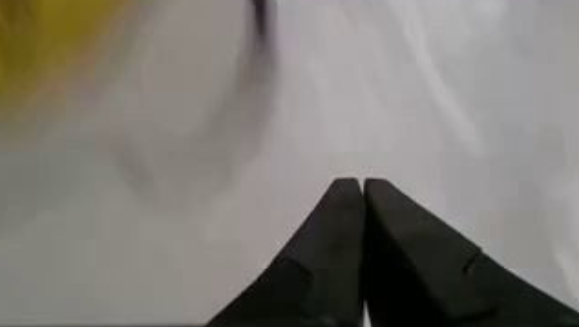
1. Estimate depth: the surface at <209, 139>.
229 millimetres
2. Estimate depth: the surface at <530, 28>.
181 millimetres
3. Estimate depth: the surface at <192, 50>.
205 millimetres
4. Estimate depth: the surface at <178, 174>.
242 millimetres
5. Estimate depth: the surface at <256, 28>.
195 millimetres
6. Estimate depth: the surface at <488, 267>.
72 millimetres
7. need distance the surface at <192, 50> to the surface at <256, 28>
25 millimetres
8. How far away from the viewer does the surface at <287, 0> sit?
188 millimetres
